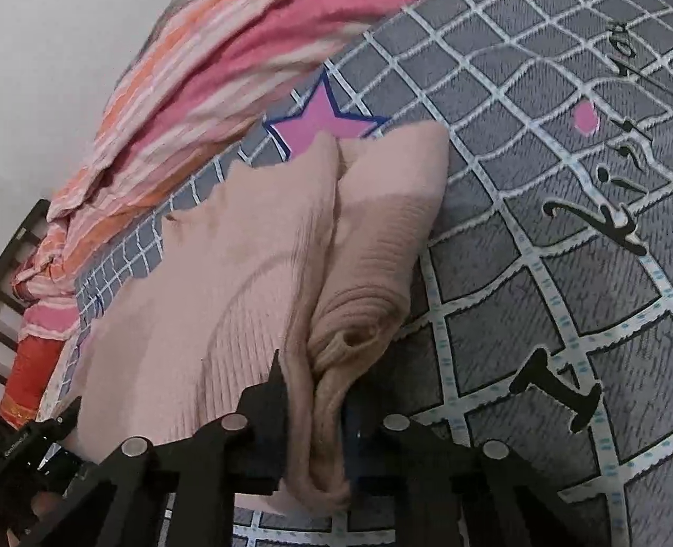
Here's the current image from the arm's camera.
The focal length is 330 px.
Measure pixel (274, 415) to pixel (532, 264), straight line. Report lengths in centimetres. Format: JSON
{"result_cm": 9.9}
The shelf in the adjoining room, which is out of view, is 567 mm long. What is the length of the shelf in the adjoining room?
The shelf in the adjoining room is 567 mm long.
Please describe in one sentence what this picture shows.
A black gripper is positioned at a folded pink ribbed garment lying on a grey patterned fabric, with a striped pink and orange cloth behind it.
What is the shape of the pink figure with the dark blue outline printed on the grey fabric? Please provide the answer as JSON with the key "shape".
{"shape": "star"}
How far is it from the folded sleeve at (377, 245) over to pixel (111, 109) (centimetres)? Format: JSON
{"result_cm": 47.3}
Looking at this photo, what's the depth of the folded sleeve at (377, 245) (centimetres)? Format: JSON
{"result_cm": 11.5}
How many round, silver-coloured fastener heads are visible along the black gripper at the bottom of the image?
Four fastener heads.
